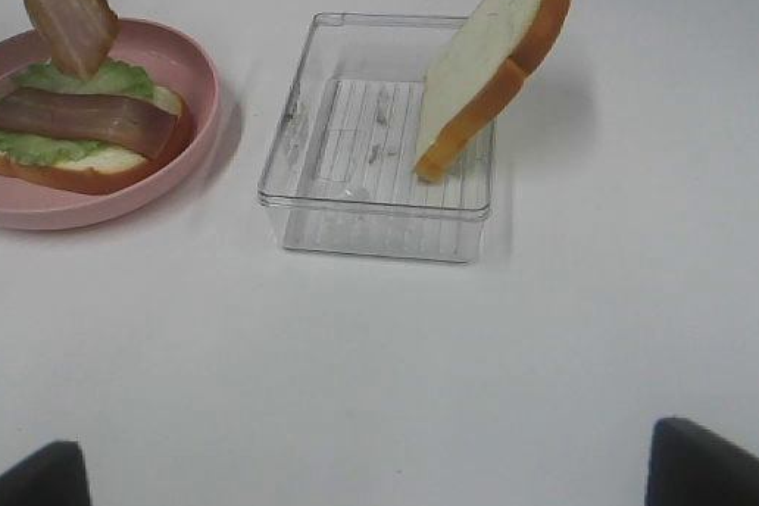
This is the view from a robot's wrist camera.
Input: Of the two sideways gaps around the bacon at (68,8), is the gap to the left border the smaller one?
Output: yes
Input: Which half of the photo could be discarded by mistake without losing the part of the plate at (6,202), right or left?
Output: right
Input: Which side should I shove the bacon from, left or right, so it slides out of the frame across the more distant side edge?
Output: left
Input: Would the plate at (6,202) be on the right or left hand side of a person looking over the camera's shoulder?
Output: left
